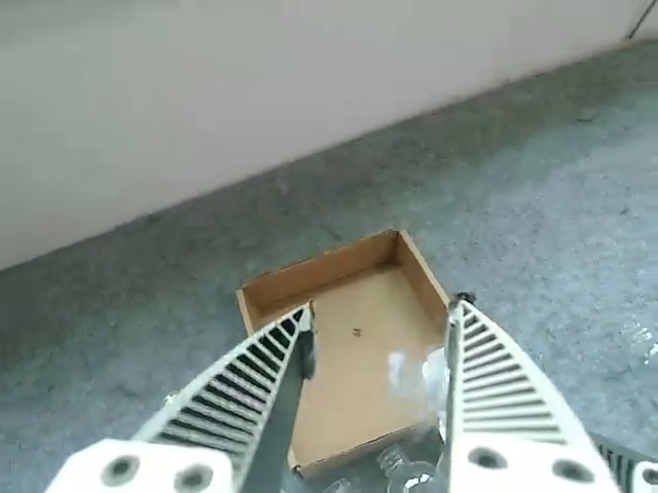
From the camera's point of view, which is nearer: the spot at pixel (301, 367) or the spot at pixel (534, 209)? spot at pixel (301, 367)
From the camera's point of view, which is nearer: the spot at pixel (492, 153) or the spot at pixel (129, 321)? spot at pixel (129, 321)
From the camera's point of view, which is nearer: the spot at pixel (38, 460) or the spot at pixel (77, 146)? spot at pixel (38, 460)
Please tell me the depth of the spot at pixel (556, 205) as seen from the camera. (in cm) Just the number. 45.8
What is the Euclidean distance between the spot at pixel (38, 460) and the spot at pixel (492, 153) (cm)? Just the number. 51.2
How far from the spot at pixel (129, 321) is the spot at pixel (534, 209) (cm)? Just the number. 40.3
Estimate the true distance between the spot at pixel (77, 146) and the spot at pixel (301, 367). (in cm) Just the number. 39.2
